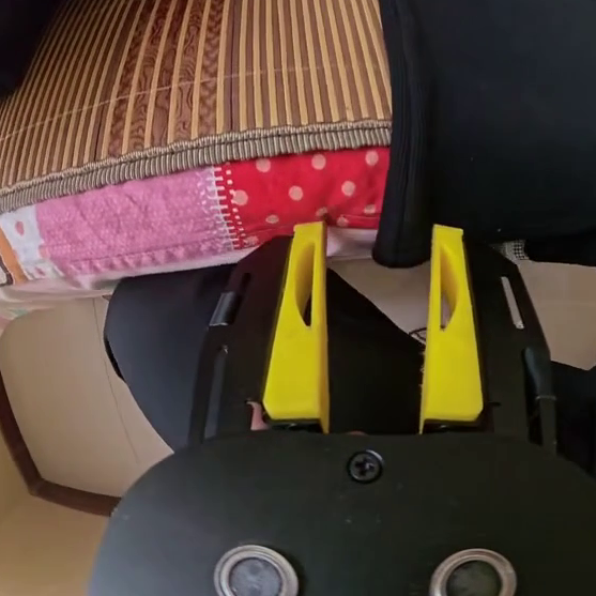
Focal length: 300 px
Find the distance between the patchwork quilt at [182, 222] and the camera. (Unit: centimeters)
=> Approximately 15.3 cm.
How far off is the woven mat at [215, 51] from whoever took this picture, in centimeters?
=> The woven mat at [215, 51] sits about 13.8 cm away.
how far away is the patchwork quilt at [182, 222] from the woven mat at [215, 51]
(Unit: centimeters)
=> It comes to 10.1 cm.
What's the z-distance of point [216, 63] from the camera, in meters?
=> Depth: 0.138 m.
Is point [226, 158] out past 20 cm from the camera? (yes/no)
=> No.
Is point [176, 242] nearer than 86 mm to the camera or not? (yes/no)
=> No.
